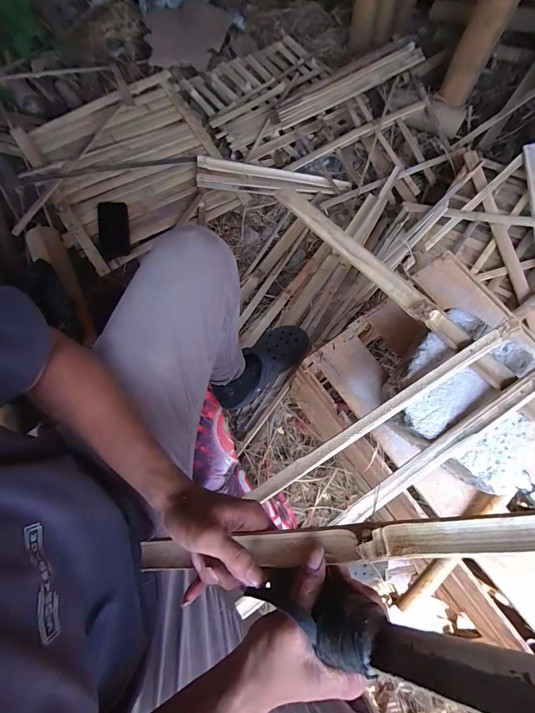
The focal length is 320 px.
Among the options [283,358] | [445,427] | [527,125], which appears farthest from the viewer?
[527,125]

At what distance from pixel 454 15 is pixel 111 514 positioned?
5.895 feet

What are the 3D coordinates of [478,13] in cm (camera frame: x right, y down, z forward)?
(57.7, -93.5, 84.5)

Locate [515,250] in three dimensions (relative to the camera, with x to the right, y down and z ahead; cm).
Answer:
(66.7, -28.6, 84.7)

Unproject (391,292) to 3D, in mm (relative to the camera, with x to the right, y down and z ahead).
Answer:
(187, -97, 479)

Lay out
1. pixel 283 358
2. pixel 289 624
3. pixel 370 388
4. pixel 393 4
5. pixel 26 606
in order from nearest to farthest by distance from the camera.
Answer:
pixel 26 606 < pixel 289 624 < pixel 370 388 < pixel 283 358 < pixel 393 4

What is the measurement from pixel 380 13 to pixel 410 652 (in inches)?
72.41

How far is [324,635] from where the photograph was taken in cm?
24.3

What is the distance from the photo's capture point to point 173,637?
0.403m

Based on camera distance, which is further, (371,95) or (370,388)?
(371,95)

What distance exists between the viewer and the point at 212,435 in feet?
1.934

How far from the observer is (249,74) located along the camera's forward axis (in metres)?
1.191

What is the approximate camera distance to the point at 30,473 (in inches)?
9.72

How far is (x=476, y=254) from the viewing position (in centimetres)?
89.8

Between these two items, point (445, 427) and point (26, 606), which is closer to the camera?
point (26, 606)

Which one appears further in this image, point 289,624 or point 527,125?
point 527,125

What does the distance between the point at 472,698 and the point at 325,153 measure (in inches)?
47.23

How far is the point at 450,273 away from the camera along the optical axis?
59.4cm

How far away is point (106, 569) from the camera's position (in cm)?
32.9

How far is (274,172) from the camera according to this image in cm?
100.9

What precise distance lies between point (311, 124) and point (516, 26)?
0.800 meters

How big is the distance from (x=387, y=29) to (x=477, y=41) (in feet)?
1.896

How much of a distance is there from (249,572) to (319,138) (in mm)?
1235
